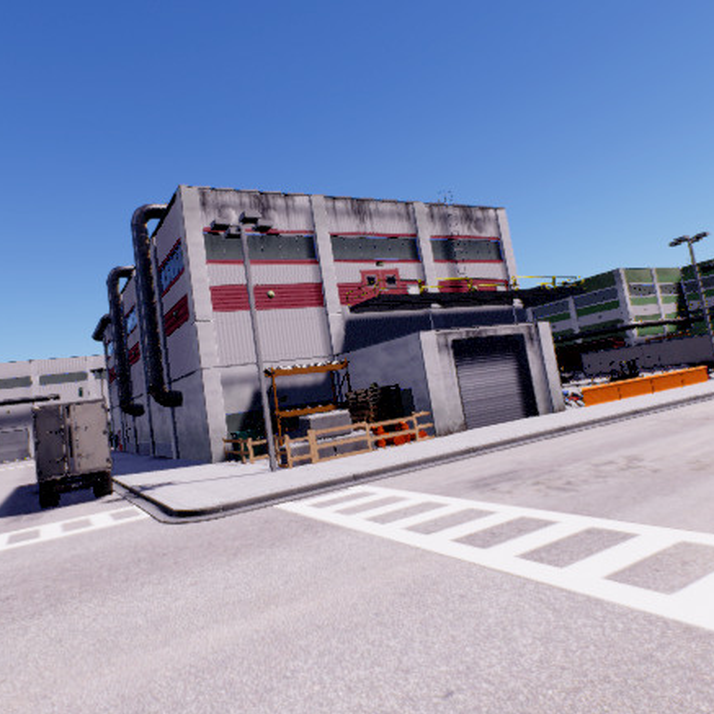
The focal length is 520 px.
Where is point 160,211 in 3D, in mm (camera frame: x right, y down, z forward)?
(-12484, -9259, 31891)

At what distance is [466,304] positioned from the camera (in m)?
37.4

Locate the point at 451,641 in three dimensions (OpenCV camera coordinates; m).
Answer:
(0.97, 2.98, 5.72)

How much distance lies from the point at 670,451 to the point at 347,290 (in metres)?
20.9

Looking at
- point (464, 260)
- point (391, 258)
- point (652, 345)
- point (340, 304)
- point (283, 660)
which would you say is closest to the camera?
point (283, 660)

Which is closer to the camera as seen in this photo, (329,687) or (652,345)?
(329,687)

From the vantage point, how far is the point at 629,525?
893cm

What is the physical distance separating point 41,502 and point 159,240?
18985 millimetres

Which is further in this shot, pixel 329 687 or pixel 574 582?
pixel 574 582

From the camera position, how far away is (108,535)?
13.4m

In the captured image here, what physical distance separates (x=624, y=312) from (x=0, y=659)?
83.8m

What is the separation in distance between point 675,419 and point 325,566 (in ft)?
59.9

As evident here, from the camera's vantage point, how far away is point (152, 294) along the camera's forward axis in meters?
31.0

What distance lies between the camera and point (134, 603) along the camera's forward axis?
800 centimetres

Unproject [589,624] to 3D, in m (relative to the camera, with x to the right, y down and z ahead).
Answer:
(2.39, 2.77, 5.76)

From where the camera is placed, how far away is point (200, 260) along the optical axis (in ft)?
89.9

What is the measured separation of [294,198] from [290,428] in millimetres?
13841

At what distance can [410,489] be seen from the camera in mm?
14304

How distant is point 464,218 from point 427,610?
3553 centimetres

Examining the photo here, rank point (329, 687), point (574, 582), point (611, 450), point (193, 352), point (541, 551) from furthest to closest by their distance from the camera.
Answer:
point (193, 352) > point (611, 450) > point (541, 551) > point (574, 582) > point (329, 687)

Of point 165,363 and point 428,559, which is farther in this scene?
point 165,363

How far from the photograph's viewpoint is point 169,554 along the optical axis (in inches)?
420

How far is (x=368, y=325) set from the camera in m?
32.9
